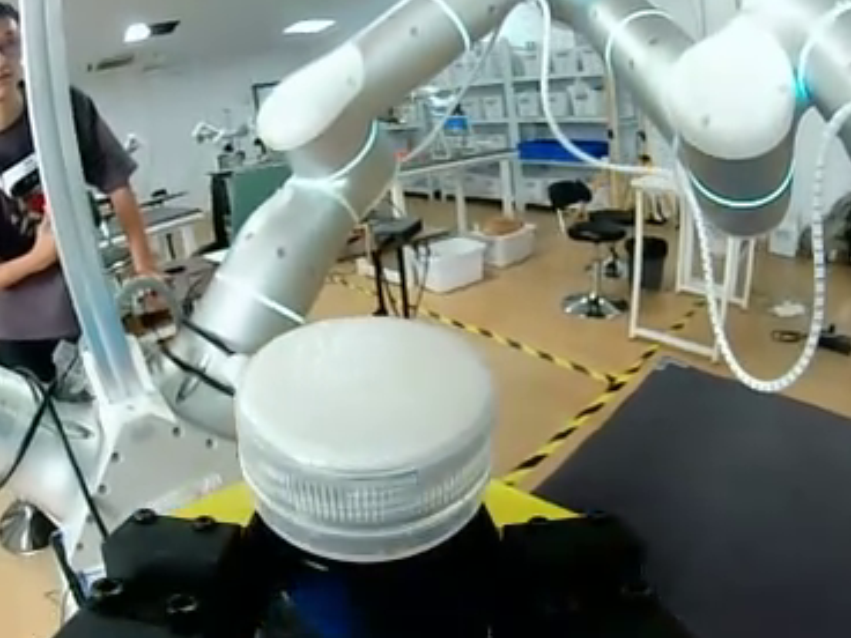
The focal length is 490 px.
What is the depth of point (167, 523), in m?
0.08
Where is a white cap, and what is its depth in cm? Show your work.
Location: (361, 412)
Edge pixels: (239, 439), (491, 439)
Size in the image = 491 - 239 = 252 px
Physical size ≈ 4.1 cm
Depth = focal length * physical size / size in the image = 490 * 4.1 / 252 = 8.0 cm
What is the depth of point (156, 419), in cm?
41.7
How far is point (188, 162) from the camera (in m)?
5.12
